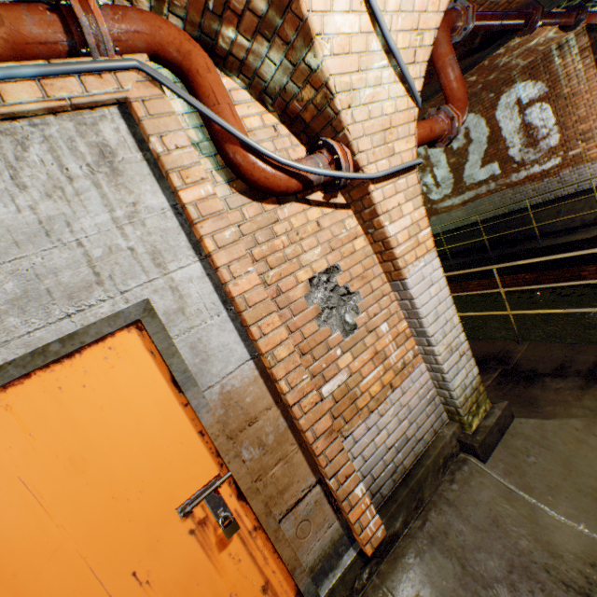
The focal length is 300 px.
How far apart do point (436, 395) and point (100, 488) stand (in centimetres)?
262

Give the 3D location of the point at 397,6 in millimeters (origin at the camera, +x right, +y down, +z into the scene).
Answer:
(630, -1847, 1892)

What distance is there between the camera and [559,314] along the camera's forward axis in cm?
826

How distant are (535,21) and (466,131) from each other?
6385mm

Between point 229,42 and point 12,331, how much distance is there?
6.43ft

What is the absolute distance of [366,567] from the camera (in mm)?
2123

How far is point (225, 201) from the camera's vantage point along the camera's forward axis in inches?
75.7

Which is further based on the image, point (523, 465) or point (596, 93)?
point (596, 93)

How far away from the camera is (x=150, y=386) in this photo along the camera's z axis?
1575 millimetres

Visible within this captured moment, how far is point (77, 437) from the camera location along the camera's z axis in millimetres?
1408

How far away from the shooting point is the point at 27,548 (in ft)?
4.24

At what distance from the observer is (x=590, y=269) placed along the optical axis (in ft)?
23.9

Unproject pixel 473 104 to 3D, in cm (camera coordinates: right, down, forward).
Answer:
(551, -612, 940)

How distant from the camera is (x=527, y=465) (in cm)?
255

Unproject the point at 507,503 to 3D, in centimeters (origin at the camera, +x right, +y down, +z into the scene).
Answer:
(165, 161, 235)

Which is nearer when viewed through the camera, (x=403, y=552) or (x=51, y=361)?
(x=51, y=361)

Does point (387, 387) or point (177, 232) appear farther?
point (387, 387)

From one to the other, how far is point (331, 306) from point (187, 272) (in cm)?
108

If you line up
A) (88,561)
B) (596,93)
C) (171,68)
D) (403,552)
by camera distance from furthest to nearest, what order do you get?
(596,93), (403,552), (171,68), (88,561)

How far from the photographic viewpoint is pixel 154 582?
1.51 m

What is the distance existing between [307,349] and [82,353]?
4.30ft

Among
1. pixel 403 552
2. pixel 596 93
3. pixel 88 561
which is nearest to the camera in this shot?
pixel 88 561

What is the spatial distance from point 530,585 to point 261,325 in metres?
2.44
